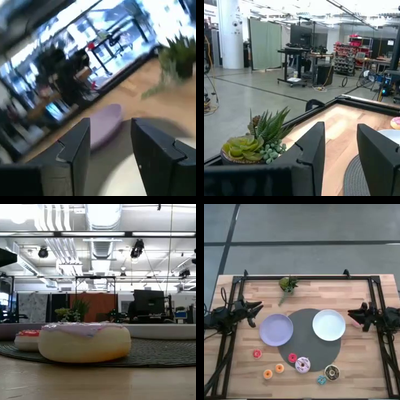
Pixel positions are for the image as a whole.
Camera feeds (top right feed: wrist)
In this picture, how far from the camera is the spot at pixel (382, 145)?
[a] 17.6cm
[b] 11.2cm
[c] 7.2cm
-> [c] 7.2cm
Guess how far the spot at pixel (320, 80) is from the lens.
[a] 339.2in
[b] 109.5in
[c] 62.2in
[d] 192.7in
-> [d] 192.7in
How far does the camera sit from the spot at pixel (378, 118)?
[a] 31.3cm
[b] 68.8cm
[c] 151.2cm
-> [b] 68.8cm
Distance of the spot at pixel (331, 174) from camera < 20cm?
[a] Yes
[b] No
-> [b] No
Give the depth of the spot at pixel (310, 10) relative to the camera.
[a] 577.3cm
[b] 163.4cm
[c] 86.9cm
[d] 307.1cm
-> [a] 577.3cm
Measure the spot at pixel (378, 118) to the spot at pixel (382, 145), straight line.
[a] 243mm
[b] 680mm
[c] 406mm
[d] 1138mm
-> [b] 680mm
